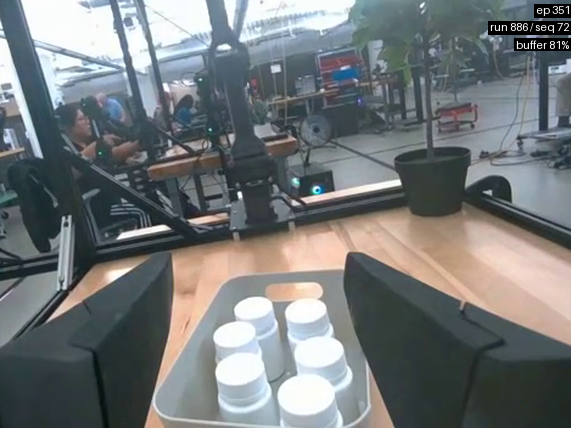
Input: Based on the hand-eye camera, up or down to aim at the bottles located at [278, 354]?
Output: down
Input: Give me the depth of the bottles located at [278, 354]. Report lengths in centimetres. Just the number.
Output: 37.0
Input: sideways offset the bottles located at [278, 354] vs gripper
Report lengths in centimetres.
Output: right 3.6
